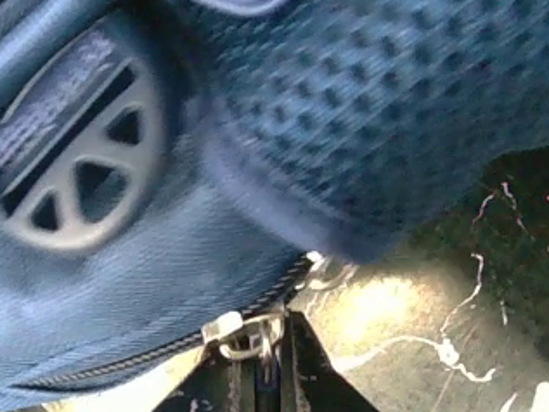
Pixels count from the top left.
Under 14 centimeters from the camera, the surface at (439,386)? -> no
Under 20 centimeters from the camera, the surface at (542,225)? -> yes
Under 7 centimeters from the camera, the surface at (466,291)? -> no
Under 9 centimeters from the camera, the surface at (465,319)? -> no
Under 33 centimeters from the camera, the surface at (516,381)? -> yes
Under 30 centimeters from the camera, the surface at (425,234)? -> yes
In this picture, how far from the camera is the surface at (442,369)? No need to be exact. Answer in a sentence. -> It's about 18 centimeters away.
